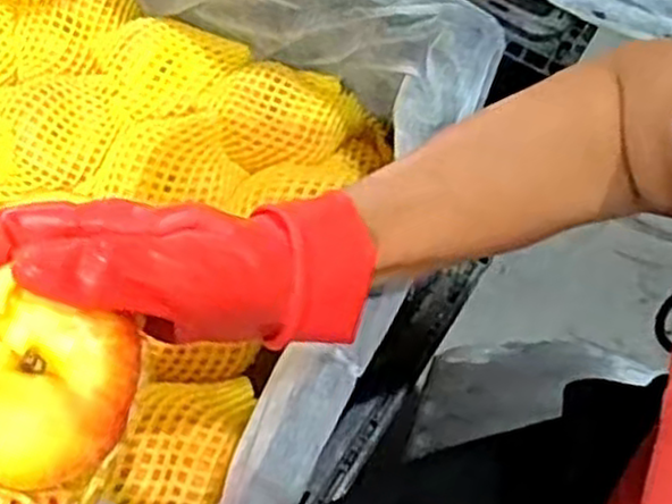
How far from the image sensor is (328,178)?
0.546m

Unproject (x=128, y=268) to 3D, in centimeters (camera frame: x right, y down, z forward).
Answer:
(-7.3, 0.6, 27.5)

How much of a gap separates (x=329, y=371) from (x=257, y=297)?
8.6 cm

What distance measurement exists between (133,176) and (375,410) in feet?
0.917

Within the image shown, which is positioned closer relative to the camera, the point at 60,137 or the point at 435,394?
the point at 60,137

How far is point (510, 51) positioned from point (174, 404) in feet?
1.011

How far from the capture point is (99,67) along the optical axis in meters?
0.565

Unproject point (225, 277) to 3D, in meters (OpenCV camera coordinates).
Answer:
(-0.042, 0.009, 0.295)

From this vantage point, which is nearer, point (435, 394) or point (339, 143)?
point (339, 143)

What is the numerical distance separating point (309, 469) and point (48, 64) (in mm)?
366

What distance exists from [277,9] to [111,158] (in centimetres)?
15.3

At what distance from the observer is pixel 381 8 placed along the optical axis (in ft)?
1.524

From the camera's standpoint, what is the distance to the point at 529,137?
38.9cm

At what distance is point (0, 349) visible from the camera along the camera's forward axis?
0.274 meters

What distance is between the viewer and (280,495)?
360 mm

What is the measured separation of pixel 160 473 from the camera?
0.455 metres

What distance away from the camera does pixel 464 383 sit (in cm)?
62.2

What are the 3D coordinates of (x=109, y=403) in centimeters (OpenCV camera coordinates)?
(-7.9, 5.2, 27.5)

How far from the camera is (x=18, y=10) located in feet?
1.847

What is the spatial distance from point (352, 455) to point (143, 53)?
1.139 feet
